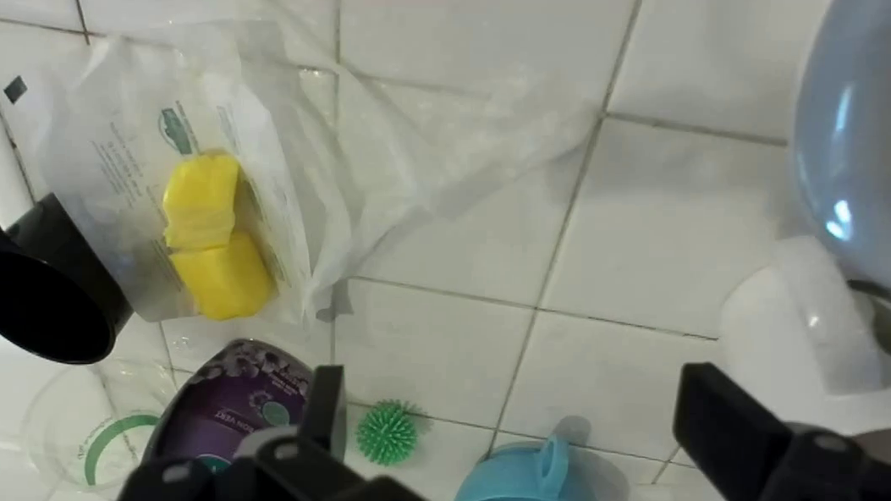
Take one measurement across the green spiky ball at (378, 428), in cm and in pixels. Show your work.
True size ~ 3.9 cm
Endpoints: (358, 421), (417, 441)
Size in the image = sqrt((417 - 358)**2 + (441 - 421)**2) = 62 px
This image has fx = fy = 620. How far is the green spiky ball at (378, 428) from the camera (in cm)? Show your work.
Distance = focal length * true size / size in the image = 620 * 3.9 / 62 = 39.0 cm
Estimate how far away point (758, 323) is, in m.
0.271
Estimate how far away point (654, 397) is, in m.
0.359
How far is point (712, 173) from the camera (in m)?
0.262
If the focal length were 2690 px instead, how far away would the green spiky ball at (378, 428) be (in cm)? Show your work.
Distance = focal length * true size / size in the image = 2690 * 3.9 / 62 = 169.2 cm
